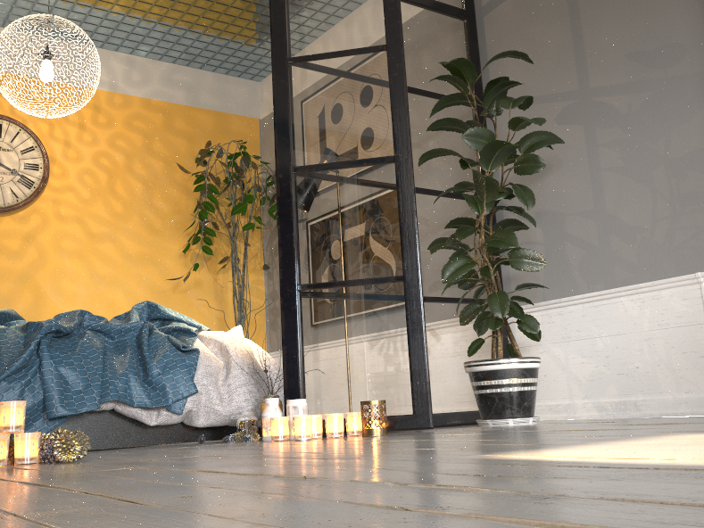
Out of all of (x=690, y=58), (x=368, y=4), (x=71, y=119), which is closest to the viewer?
(x=690, y=58)

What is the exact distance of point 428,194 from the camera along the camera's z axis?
13.7ft

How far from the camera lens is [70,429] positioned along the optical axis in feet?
11.2

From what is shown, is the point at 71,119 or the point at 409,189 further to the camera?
the point at 71,119

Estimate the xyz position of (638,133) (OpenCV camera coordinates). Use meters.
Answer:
(1.35, -0.62, 3.70)

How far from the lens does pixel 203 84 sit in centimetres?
659

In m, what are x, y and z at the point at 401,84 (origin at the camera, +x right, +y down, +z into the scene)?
(0.23, -0.83, 3.63)

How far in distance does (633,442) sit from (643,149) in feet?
7.23

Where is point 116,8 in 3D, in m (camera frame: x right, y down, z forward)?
(-1.67, -1.81, 5.52)

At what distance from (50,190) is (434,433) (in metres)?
3.80

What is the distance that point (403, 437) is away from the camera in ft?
9.57

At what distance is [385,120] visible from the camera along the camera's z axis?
3.63 meters

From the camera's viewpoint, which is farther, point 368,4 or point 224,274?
point 224,274

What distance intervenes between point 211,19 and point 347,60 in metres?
2.43

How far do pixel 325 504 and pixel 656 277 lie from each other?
9.76 feet

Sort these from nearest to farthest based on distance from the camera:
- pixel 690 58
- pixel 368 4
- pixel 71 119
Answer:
pixel 690 58, pixel 368 4, pixel 71 119

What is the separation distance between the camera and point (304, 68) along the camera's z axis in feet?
12.3

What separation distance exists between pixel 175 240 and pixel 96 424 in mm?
2852

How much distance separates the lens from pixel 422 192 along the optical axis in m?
4.16

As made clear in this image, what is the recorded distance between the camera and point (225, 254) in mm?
6418

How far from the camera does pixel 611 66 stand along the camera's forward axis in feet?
12.6

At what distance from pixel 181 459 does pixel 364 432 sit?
109 cm

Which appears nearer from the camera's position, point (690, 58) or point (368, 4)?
point (690, 58)
